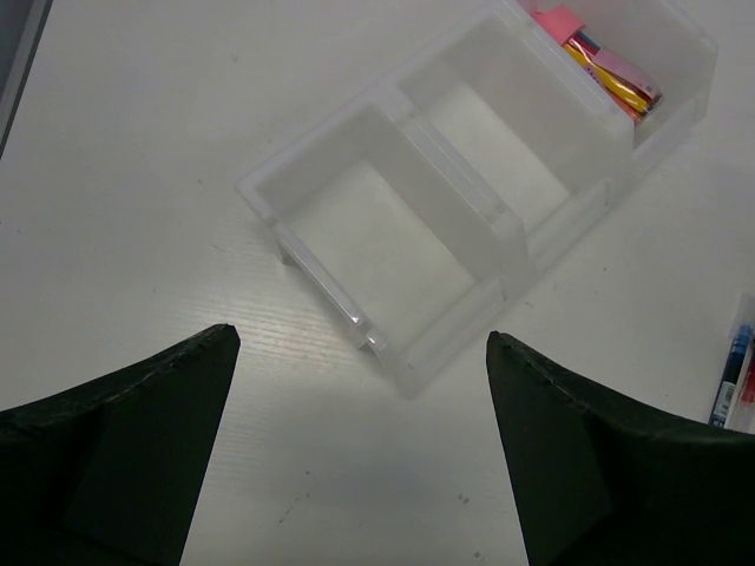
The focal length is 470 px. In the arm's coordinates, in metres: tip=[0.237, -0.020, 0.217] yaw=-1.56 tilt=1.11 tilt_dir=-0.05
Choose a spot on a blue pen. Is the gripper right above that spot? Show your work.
Blue pen: at (737, 353)
Spot straight below the gripper: (333, 371)
Error right in the picture ≈ 0.344 m
Error up in the picture ≈ 0.019 m
Picture right, in the arm's axes = (cos(yaw), sin(yaw)) = (cos(-1.56), sin(-1.56)) = (0.011, -1.000)
Picture up, in the arm's axes = (-sin(yaw), cos(yaw)) = (1.000, 0.011)
Move = error right × picture right + error up × picture up = 0.344 × (0.011, -1.000) + 0.019 × (1.000, 0.011) = (0.023, -0.344) m
New position = tip + move = (0.237, -0.020) + (0.023, -0.344) = (0.260, -0.364) m
Distance to move = √(0.023² + (-0.344)²) = 0.345 m
Lined up (within 0.02 m)? 0.345 ≥ 0.02, so no
